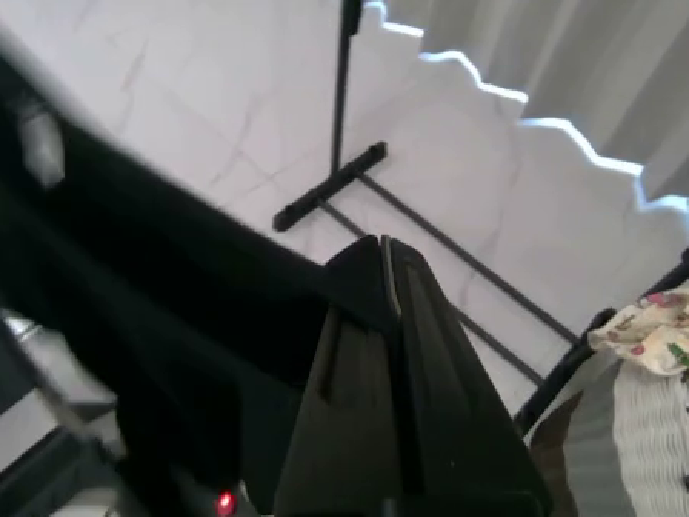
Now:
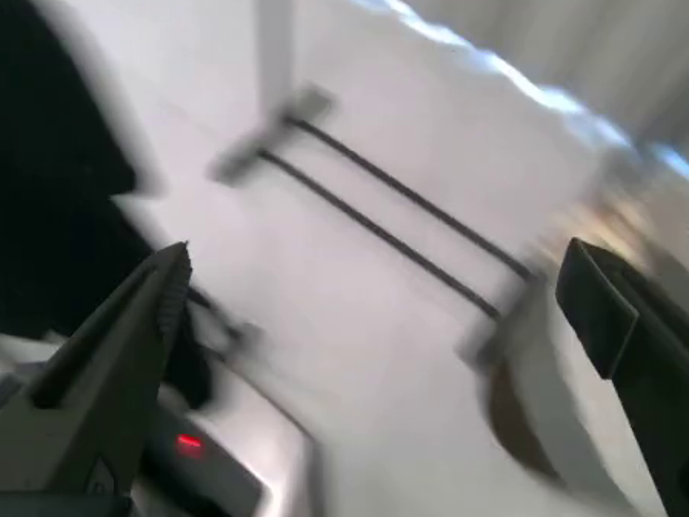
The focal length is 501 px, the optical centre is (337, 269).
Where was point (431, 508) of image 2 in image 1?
out of view
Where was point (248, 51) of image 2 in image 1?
[309, 101]
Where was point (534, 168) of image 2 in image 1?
[592, 231]
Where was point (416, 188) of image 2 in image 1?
[468, 245]
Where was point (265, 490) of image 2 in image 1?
out of view
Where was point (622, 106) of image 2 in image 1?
out of view
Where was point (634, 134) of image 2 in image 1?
out of view
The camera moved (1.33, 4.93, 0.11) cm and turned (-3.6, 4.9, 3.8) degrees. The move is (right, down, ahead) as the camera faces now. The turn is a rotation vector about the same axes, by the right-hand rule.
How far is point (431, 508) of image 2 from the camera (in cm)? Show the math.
Match in image 1: out of view, so can't triangulate
Depth by eye ≈ 92.6 cm
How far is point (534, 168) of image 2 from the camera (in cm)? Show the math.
Match in image 1: (592, 231)
Lens distortion: small
Corrected for the turn = (592, 231) rotated by (3.6, -4.9, -3.8) degrees = (538, 186)
Parallax in y = 186 - 168 = 18 px
Pixels from centre = 186 - 269 = -83 px
Depth = (focal length · move down - pixels from centre · move ahead) / parallax = (501 · 4.93 - (-83) · 0.11) / 18 = (2469.93 - (-9.13)) / 18 = 2479.06 / 18 = 137.7 cm
